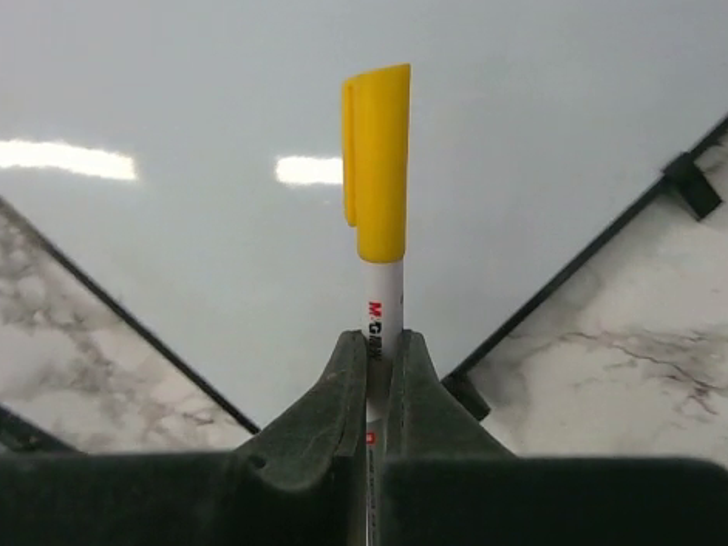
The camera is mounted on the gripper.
Operator: How much is the width of the small yellow cap at x=373, y=96?
a: 30 millimeters
b: 14 millimeters
Robot: b
Operator: How long is the small yellow cap at x=373, y=96 in reality?
a: 40 millimeters
b: 84 millimeters
Robot: a
Operator: Tell me which of the small yellow cap at x=373, y=96 and the whiteboard at x=136, y=78 is more distant from the lens.
a: the whiteboard
b: the small yellow cap
Robot: a
Operator: how far apart the small yellow cap at x=373, y=96 and the whiteboard at x=136, y=78
a: 213 millimeters
b: 99 millimeters
c: 46 millimeters
Robot: a
